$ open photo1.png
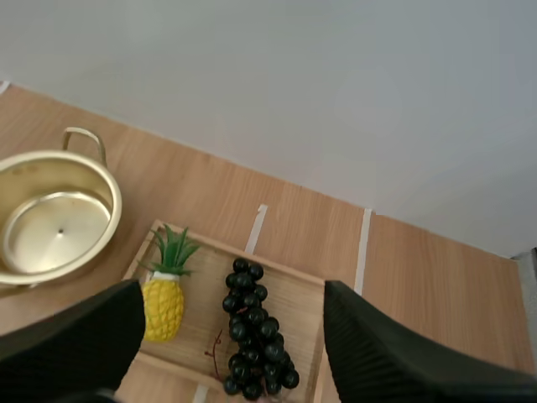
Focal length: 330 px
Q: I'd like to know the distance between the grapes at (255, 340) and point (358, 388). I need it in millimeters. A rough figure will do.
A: ~289 mm
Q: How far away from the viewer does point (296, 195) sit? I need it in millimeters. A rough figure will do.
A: ~516 mm
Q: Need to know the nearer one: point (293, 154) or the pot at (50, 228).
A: the pot at (50, 228)
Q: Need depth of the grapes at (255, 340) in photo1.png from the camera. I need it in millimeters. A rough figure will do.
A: ~351 mm
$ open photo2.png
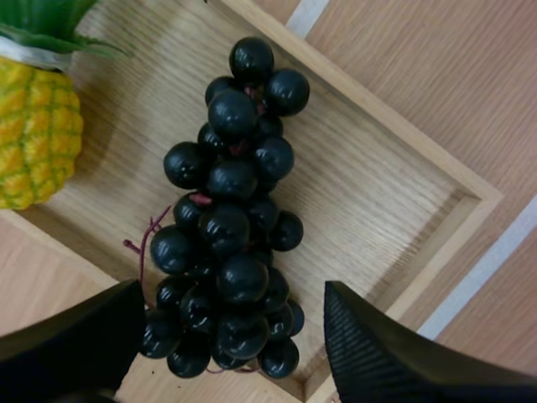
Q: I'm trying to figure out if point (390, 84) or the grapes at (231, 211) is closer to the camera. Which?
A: the grapes at (231, 211)
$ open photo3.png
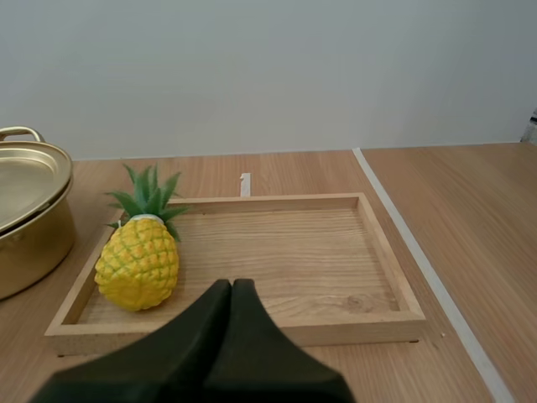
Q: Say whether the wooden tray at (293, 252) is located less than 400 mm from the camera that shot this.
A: yes
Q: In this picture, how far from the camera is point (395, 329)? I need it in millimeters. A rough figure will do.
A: ~224 mm
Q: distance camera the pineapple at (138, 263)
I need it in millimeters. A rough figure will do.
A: ~218 mm
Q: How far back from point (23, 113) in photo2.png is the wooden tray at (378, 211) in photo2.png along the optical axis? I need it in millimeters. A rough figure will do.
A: ~49 mm
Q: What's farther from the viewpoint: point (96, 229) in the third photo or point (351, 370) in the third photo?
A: point (96, 229) in the third photo
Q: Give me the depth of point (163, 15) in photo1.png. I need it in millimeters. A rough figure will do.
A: ~347 mm
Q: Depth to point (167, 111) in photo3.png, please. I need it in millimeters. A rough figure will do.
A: ~441 mm
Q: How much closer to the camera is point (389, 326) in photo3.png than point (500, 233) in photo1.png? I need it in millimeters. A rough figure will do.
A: 270 mm
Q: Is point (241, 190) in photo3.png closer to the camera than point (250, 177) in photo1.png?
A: yes
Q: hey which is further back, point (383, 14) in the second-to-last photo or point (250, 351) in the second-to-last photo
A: point (383, 14) in the second-to-last photo
